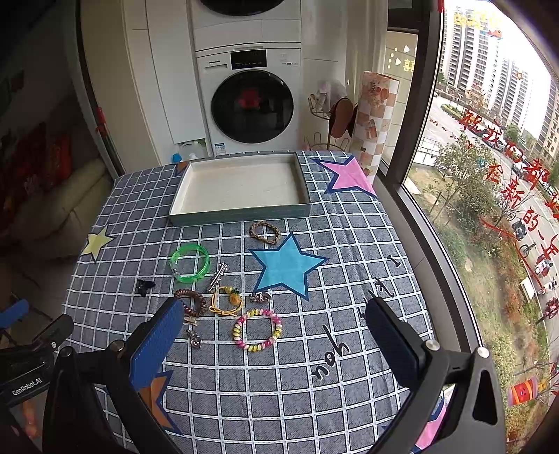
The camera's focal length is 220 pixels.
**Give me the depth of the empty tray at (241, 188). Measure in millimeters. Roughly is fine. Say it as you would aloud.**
Four hundred ninety-two millimetres.

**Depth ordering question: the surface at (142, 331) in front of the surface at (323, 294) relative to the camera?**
Yes.

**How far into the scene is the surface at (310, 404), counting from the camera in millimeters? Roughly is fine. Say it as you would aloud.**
Two hundred twenty-five millimetres.

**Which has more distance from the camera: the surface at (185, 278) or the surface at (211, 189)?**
The surface at (211, 189).

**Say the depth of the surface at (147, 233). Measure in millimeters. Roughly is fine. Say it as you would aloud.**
Four hundred twenty-three millimetres.

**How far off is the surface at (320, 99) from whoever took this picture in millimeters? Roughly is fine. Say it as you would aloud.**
One thousand thirty-seven millimetres.

